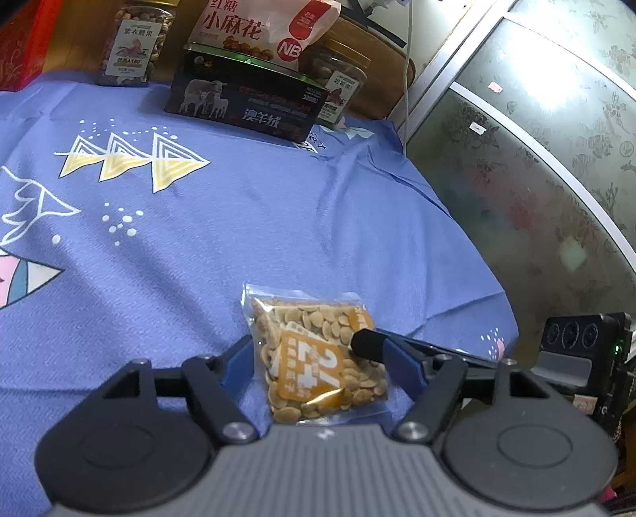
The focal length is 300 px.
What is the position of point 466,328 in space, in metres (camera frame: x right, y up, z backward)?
(0.162, -0.063, -0.308)

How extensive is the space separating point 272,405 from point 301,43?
1.705ft

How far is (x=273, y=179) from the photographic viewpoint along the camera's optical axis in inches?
11.16

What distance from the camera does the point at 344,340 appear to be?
0.172 m

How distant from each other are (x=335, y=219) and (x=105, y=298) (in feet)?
0.713

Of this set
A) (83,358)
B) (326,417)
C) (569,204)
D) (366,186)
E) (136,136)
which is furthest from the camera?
(569,204)

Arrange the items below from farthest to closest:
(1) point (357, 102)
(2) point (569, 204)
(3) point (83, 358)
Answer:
(1) point (357, 102) > (2) point (569, 204) > (3) point (83, 358)

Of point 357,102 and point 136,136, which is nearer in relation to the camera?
point 136,136

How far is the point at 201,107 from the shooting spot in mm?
304

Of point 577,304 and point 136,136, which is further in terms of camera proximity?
point 577,304

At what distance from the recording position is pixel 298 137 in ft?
1.274

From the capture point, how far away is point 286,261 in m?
0.220

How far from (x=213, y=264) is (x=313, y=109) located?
28.8 cm

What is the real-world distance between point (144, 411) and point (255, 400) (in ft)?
0.266

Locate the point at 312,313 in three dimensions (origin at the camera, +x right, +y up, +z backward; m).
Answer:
(-0.008, -0.024, -0.173)

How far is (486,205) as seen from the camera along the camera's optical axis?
0.571 meters

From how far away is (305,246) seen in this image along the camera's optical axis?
242 millimetres

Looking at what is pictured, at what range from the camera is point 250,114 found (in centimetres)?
33.6

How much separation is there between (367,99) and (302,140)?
0.353m

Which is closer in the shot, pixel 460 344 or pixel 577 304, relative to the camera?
pixel 460 344

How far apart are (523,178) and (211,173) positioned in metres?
0.583

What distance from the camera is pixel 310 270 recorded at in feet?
0.748

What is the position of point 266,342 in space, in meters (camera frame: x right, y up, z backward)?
(-0.031, -0.036, -0.152)
